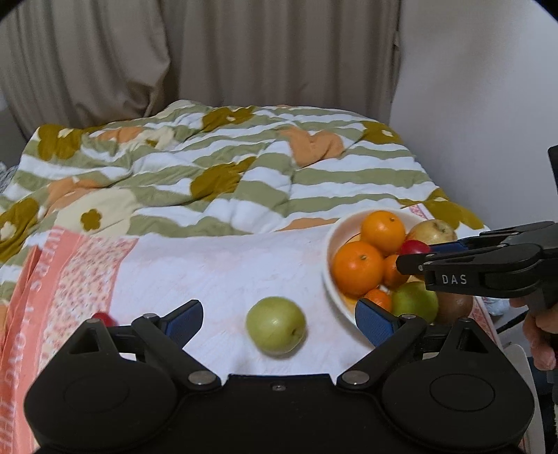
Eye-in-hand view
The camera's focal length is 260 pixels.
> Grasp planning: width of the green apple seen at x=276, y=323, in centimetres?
Somewhere near 5.1 centimetres.
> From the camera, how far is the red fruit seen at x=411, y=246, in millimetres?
Depth: 226 millimetres.
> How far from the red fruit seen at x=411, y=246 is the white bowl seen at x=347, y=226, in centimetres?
Looks like 10.7 centimetres.
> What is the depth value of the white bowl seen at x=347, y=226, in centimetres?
32.2 centimetres.
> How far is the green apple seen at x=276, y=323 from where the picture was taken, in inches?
About 8.6 inches from the camera.
